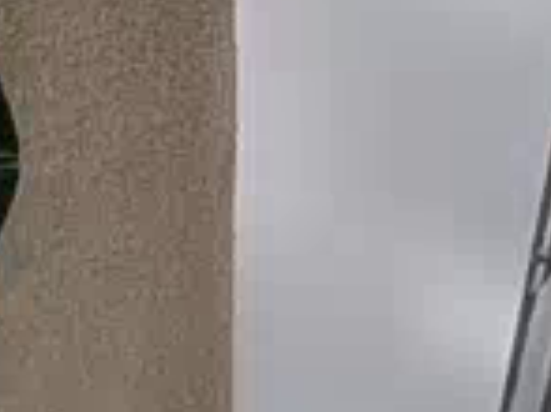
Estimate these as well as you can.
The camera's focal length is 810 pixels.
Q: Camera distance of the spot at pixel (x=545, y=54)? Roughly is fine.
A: approximately 54 centimeters
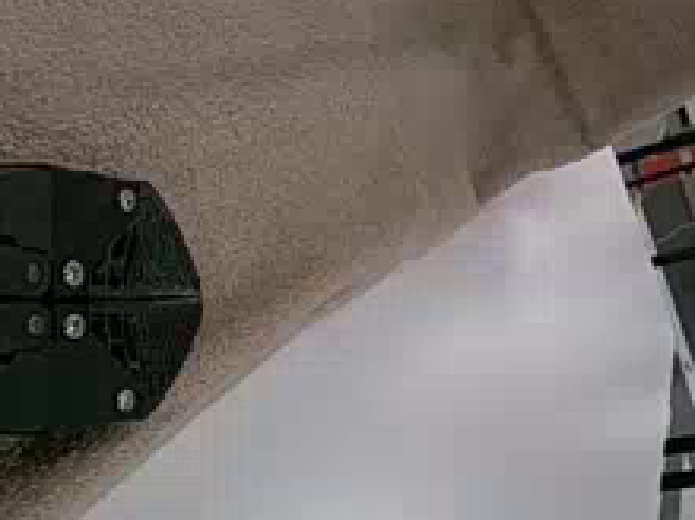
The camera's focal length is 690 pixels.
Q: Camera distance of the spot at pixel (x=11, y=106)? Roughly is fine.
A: approximately 19 centimeters
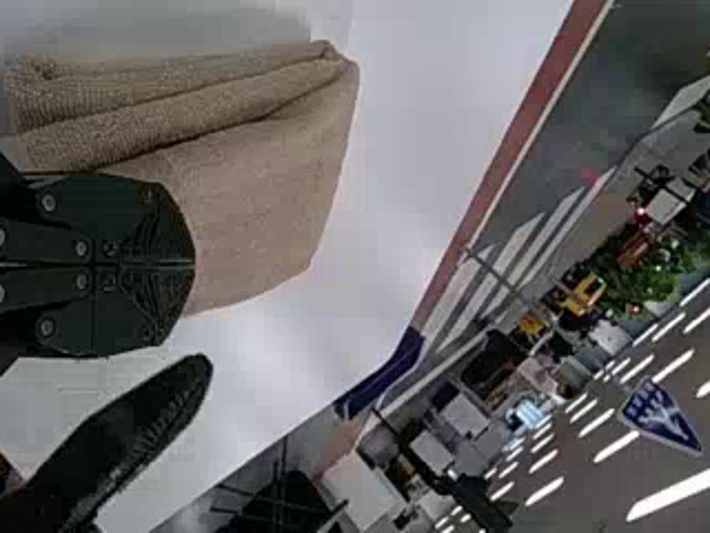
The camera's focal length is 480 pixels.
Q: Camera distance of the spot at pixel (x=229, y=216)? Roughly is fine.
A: approximately 29 centimeters
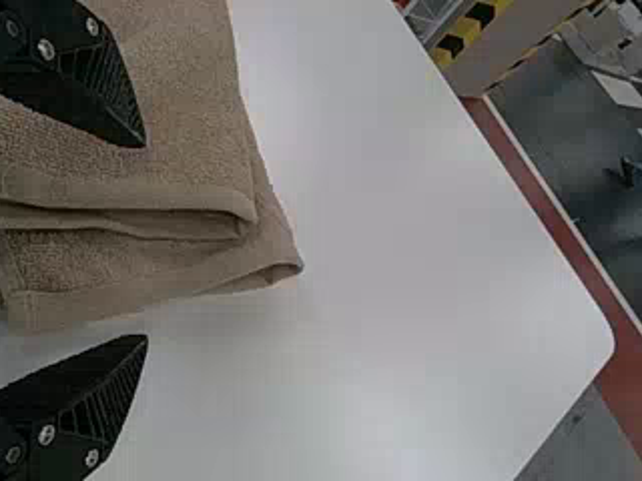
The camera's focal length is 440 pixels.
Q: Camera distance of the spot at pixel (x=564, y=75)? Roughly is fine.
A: approximately 480 centimeters
